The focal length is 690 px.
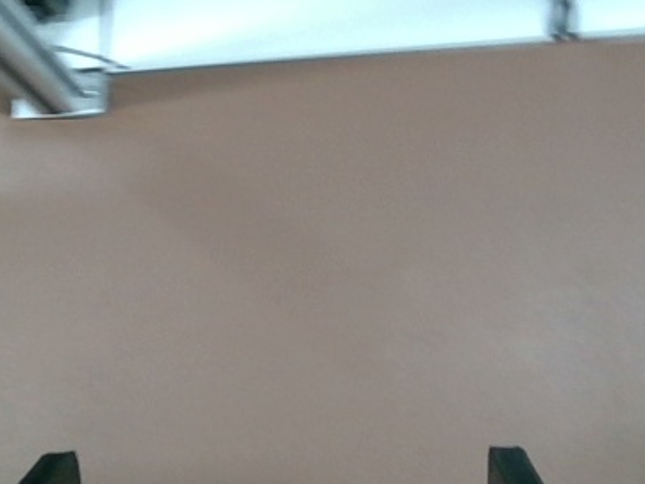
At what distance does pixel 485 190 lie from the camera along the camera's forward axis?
0.57 metres

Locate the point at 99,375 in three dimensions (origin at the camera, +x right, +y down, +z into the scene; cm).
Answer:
(-17.8, 10.6, 55.8)

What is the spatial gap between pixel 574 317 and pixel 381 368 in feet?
0.52

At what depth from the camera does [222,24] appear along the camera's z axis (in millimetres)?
626

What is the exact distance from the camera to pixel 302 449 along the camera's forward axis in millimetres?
537

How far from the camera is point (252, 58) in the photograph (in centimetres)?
61.7

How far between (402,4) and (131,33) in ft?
0.82

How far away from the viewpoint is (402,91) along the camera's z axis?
1.960 feet

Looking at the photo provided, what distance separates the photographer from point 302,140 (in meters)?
0.59

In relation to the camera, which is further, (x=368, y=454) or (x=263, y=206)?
(x=263, y=206)

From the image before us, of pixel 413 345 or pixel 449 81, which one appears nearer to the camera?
pixel 413 345

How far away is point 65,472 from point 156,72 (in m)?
0.52

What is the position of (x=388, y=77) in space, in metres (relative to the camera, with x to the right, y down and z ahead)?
(0.058, -0.145, 0.601)

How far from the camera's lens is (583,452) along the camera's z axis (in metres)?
0.53

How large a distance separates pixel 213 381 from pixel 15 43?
11.59 inches

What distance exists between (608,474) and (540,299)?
138 mm

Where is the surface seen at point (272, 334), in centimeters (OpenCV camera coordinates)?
(-4.0, 7.4, 55.7)

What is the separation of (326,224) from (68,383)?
242 mm

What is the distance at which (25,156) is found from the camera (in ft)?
1.98

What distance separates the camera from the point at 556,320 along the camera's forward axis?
1.795ft
